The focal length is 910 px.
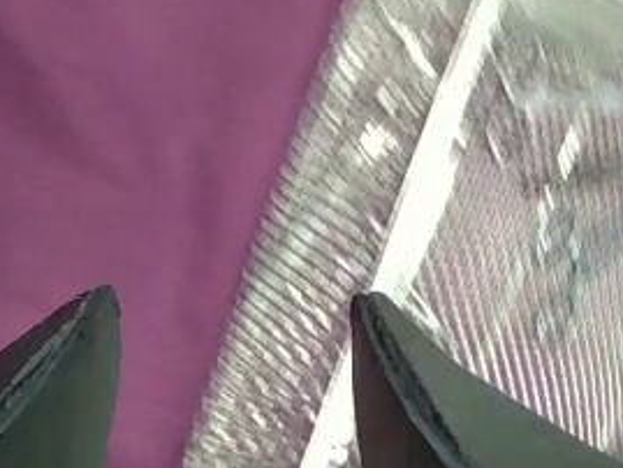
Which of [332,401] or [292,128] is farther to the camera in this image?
[292,128]

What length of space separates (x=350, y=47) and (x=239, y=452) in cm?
14.0

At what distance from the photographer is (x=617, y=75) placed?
0.427 meters

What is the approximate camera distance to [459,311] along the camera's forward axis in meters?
0.420

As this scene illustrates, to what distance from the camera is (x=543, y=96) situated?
1.309 feet

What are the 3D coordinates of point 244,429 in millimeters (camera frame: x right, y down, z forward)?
(-23, 66, 308)

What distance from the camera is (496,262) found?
424 millimetres

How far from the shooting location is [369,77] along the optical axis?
11.22 inches

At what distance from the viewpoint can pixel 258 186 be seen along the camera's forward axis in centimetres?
30.9

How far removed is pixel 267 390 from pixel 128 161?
0.087 m

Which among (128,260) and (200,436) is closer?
(128,260)

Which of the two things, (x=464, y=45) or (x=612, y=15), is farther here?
(x=612, y=15)

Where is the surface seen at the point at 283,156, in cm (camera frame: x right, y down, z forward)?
(-1.0, -2.6, 31.0)

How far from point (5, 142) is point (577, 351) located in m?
0.355

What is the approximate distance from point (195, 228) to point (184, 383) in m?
0.063

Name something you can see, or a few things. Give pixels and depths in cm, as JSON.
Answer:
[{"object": "tray", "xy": [320, 239], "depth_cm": 29.1}]

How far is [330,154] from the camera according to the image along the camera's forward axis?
29.4 cm

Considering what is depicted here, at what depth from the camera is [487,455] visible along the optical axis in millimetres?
83
